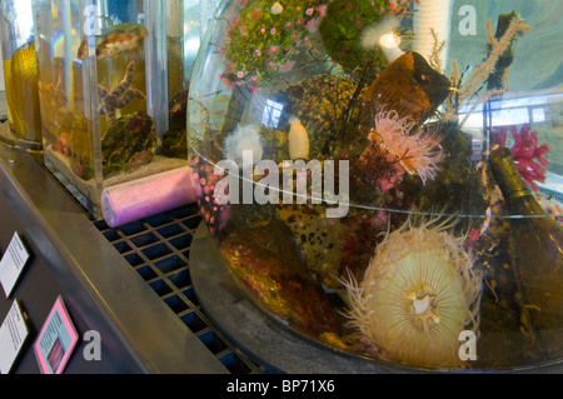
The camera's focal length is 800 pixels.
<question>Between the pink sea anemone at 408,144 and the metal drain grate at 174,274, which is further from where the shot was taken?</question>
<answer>My answer is the metal drain grate.</answer>
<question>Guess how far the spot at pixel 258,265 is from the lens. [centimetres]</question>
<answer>Approximately 99.6 centimetres.</answer>
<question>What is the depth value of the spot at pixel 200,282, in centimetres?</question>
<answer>111.6 centimetres or so.</answer>
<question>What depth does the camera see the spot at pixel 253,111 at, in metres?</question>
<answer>Its depth is about 0.953 metres.</answer>
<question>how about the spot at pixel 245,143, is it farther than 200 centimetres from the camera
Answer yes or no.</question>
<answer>No.</answer>
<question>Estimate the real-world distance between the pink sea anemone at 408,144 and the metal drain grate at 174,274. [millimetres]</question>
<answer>443 millimetres</answer>
